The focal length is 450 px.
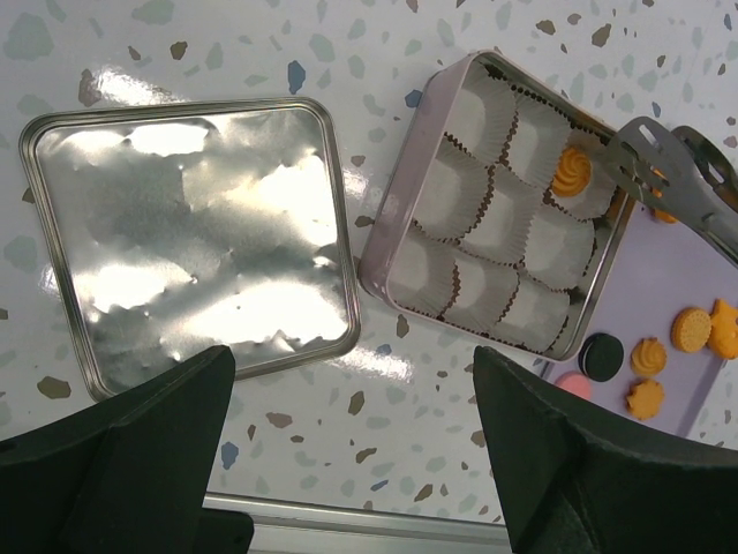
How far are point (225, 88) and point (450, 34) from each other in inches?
6.76

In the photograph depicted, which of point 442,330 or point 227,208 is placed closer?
point 227,208

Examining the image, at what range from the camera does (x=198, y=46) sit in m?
0.281

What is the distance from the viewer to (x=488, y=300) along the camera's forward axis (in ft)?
1.183

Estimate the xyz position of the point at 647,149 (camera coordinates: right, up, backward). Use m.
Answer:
(0.190, 0.092, -0.312)

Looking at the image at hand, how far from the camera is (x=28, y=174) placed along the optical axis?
0.834 feet

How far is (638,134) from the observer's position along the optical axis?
1.032 feet

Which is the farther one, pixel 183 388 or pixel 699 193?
pixel 699 193

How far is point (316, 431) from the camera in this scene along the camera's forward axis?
352mm

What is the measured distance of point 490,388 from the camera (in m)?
0.127

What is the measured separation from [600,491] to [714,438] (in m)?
0.611

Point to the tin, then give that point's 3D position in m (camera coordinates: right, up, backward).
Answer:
(381, 270), at (0.003, 0.007, -0.306)

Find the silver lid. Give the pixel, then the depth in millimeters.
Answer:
(185, 232), 295 millimeters

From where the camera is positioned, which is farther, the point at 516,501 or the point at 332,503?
the point at 332,503

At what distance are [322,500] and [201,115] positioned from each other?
302 mm

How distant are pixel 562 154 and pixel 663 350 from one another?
0.242 metres

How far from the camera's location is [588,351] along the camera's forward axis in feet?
1.380

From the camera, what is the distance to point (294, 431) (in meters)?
0.346

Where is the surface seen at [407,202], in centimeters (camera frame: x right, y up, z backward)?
(2.1, 5.2, -30.1)
